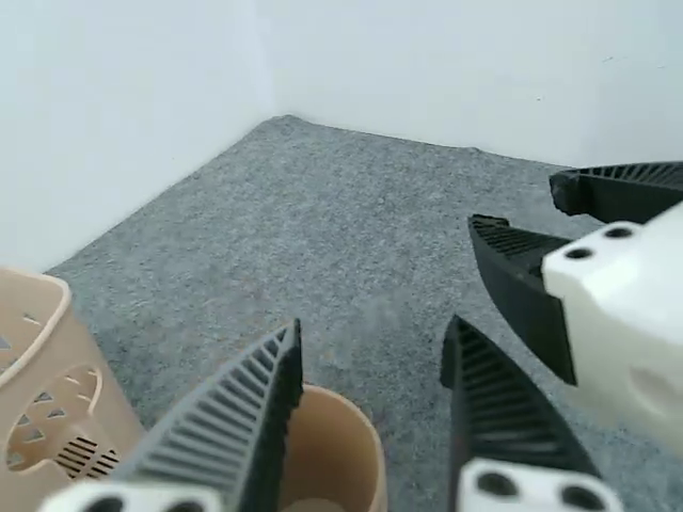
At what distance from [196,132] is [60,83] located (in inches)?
7.07

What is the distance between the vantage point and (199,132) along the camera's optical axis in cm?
61.1

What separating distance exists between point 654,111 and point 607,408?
1.627 feet

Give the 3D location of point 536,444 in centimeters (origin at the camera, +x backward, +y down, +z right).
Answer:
(-8.4, 3.3, 3.4)

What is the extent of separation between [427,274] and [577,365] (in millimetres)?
324

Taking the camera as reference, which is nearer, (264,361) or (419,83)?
(264,361)

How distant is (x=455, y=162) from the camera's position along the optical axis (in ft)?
1.89

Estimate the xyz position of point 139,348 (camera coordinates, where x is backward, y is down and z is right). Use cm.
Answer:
(-38.7, 7.3, -16.0)

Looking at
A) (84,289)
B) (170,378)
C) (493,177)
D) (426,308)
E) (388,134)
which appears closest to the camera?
(170,378)

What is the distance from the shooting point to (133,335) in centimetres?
39.9

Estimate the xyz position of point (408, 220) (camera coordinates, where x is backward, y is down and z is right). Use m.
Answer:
(-0.491, -0.037, 0.070)

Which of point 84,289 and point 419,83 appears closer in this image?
point 84,289

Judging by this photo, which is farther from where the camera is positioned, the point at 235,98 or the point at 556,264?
the point at 235,98

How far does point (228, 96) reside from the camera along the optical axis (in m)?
0.64

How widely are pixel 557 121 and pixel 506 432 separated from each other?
52.9 cm

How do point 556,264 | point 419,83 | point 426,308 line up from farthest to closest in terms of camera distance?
1. point 419,83
2. point 426,308
3. point 556,264

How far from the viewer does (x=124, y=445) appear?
250mm

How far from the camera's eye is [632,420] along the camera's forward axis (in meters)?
0.10

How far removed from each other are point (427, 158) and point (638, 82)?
22.5 centimetres

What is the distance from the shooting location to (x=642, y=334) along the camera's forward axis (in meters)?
0.08

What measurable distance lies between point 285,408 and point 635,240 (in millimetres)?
82

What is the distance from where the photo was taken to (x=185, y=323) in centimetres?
40.4

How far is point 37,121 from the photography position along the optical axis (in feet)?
1.43
